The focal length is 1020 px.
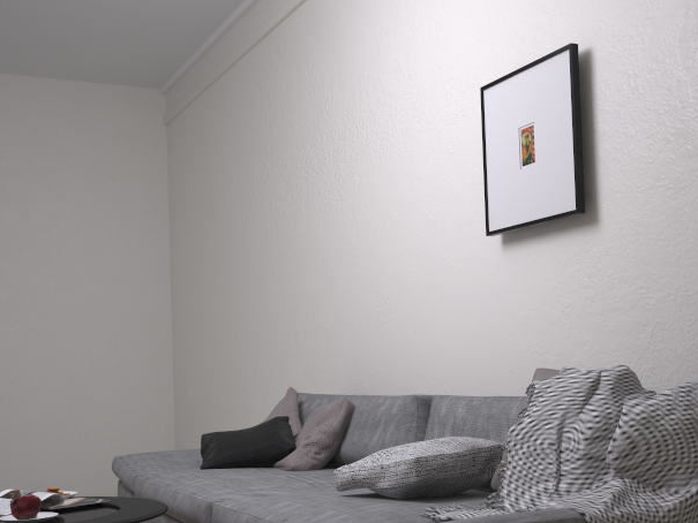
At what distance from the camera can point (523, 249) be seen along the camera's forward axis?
12.4ft

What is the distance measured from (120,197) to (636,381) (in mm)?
6176

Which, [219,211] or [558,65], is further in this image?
[219,211]

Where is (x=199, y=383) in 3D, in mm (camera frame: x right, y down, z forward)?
(-1106, 902, 7590)

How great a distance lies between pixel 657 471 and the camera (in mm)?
2445

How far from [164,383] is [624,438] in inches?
242

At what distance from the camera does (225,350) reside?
7.02 meters

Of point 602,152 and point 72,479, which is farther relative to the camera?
point 72,479

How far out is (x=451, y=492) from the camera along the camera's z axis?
10.1 feet

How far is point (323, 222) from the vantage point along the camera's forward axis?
551cm

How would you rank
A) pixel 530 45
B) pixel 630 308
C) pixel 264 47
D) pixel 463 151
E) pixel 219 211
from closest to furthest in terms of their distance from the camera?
pixel 630 308 → pixel 530 45 → pixel 463 151 → pixel 264 47 → pixel 219 211

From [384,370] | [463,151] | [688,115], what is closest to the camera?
[688,115]

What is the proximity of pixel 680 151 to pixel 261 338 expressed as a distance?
148 inches

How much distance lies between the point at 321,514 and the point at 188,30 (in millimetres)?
4959

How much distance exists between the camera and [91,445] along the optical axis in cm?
792

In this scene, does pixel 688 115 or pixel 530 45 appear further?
pixel 530 45

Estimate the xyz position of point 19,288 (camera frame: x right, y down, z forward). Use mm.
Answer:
(-2471, 211, 7844)

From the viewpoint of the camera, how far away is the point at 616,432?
2.51 m

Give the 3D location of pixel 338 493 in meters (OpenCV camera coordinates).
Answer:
(-0.03, 0.76, 3.30)

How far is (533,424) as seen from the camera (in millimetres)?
2789

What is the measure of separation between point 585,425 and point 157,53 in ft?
18.7

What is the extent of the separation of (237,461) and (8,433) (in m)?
4.01

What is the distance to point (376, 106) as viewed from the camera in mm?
4943
